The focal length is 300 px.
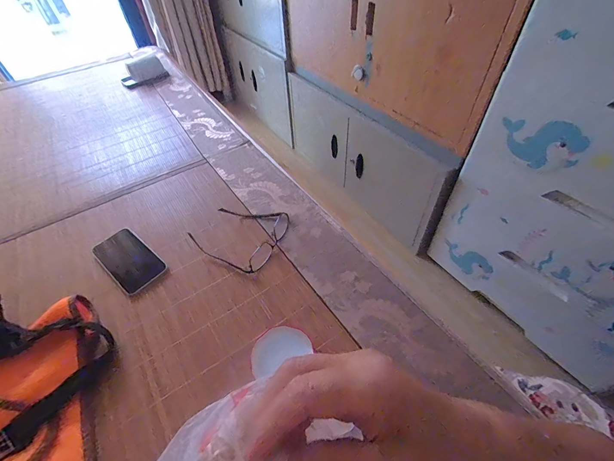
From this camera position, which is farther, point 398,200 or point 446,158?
point 398,200

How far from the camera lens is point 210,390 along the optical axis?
37.2 cm

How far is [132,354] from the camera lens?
406 mm

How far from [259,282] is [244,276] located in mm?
27

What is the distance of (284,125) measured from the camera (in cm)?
152.4

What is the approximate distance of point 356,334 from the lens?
41.0cm

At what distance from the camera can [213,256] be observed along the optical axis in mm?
511

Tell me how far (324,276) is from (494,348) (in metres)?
0.761

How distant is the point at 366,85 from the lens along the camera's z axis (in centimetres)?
94.3

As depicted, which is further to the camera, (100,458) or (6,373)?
(6,373)

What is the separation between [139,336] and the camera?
0.423 metres

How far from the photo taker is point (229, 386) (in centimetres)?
37.5

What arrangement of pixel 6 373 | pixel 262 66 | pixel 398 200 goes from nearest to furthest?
pixel 6 373 < pixel 398 200 < pixel 262 66

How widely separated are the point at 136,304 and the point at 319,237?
1.017ft

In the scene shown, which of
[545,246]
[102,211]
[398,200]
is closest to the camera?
[102,211]

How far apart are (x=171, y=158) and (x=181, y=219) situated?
0.768ft

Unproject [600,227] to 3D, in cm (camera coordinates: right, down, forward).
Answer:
(57.8, -0.6, 58.7)

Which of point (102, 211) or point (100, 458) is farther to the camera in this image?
point (102, 211)

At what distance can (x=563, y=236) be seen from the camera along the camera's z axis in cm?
65.4

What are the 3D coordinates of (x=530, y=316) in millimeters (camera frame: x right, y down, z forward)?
(610, 236, 814)

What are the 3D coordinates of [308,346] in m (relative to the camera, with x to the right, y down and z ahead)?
(0.001, 0.151, 0.388)

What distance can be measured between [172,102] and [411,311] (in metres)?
0.901

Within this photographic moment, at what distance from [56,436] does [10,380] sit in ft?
0.328
